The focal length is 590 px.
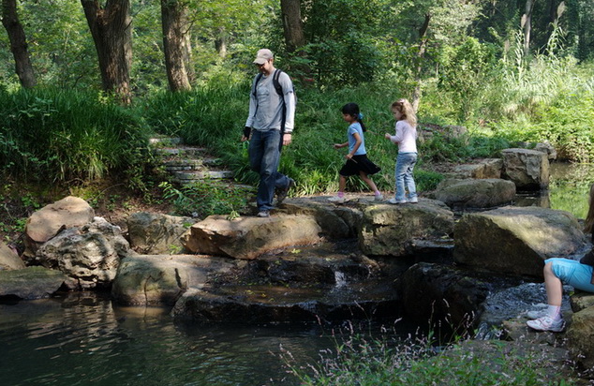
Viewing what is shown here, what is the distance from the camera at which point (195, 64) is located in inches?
1028

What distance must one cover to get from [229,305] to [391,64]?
9.64 m

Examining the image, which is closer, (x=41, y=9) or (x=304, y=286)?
(x=304, y=286)

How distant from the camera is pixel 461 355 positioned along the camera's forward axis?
11.3 feet

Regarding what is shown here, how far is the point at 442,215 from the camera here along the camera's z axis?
298 inches

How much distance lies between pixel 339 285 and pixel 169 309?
204 cm

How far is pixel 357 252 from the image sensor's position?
757 cm

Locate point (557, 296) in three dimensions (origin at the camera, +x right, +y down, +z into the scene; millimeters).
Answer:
(1922, 763, 4304)

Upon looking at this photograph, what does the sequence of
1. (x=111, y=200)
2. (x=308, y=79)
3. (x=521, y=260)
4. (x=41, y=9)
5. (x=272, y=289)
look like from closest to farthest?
1. (x=521, y=260)
2. (x=272, y=289)
3. (x=111, y=200)
4. (x=308, y=79)
5. (x=41, y=9)

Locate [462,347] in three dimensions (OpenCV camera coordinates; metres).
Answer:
(1.09, 1.02, 3.89)

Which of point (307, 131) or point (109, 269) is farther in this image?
point (307, 131)

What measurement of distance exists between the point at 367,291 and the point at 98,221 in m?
4.05

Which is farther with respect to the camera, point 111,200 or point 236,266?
point 111,200

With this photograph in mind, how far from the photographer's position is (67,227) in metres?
8.53

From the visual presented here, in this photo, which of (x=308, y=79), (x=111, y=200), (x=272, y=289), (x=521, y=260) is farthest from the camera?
(x=308, y=79)

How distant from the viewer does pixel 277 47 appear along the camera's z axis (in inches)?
562

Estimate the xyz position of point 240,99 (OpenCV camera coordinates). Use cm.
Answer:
(-118, -196, 1251)

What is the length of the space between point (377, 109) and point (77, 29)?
1093 centimetres

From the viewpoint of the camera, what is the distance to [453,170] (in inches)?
458

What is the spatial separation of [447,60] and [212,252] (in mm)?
11685

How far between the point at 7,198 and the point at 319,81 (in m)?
7.28

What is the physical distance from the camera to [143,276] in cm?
736

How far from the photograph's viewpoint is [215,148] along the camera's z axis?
10976mm
